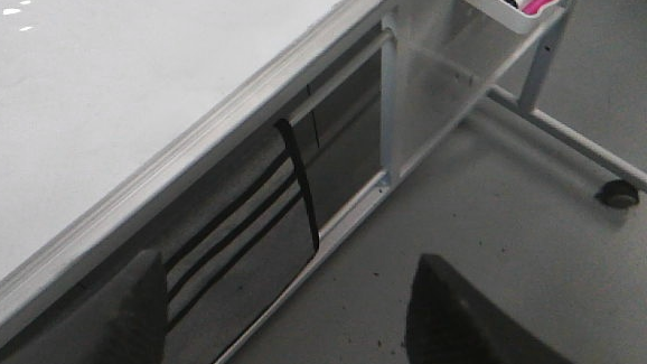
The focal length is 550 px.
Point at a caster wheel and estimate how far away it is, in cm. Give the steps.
Pixel: (617, 191)
Edge pixels: (617, 180), (617, 209)
Span in pixels = 209 - 180 = 29 px
Physical span ≈ 6.2 cm
Distance from the camera = focal length · physical span / span in pixels = 550 · 6.2 / 29 = 117.6 cm
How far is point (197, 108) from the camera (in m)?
0.34
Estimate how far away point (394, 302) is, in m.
1.12
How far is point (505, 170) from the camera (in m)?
1.26
